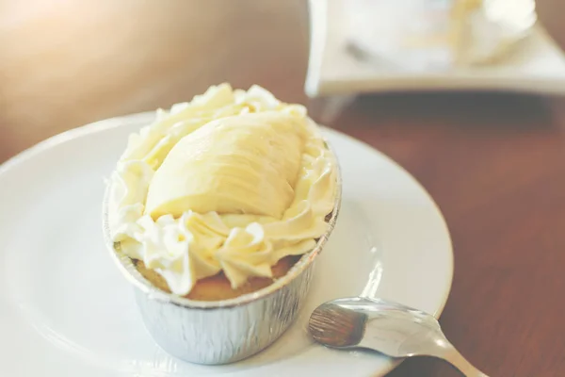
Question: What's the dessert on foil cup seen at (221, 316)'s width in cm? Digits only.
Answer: 7.2

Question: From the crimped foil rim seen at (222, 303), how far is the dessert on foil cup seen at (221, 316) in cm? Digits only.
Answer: 0.6

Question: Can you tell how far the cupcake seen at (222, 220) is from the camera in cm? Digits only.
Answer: 31.2

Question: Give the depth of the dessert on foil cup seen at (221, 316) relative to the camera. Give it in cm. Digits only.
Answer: 29.5

